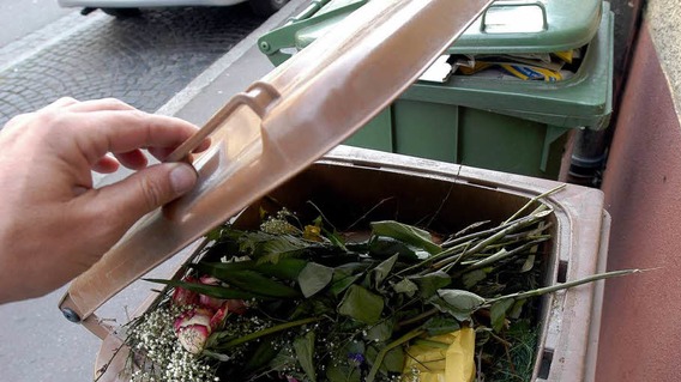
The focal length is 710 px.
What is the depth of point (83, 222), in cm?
67.5
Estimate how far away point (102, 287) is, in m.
0.723
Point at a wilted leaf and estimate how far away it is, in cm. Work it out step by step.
Position in the image: (205, 289)
Endpoints: (144, 279), (252, 296)
Size in pixels = √((252 - 144)² + (296 - 279)²) = 109 px
Real size ≈ 12.7 cm
Distance from the camera = focal length · real size / size in pixels = 710 · 12.7 / 109 = 82.7 cm
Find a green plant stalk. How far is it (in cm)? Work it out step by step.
Position in the image: (562, 285)
Endpoints: (480, 307), (642, 270)
Size in pixels = √((642 - 480)² + (307 - 270)²) = 166 px
Real size ≈ 19.3 cm
Distance from the camera = focal length · real size / size in pixels = 710 · 19.3 / 166 = 82.5 cm
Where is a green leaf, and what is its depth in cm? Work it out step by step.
Position in the image: (257, 266)
Endpoints: (192, 265), (302, 268)
Size in pixels = √((302 - 192)² + (268 - 265)²) = 110 px
Real size ≈ 13.3 cm
Distance from the camera = focal length · real size / size in pixels = 710 · 13.3 / 110 = 85.8 cm
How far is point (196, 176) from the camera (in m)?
0.663
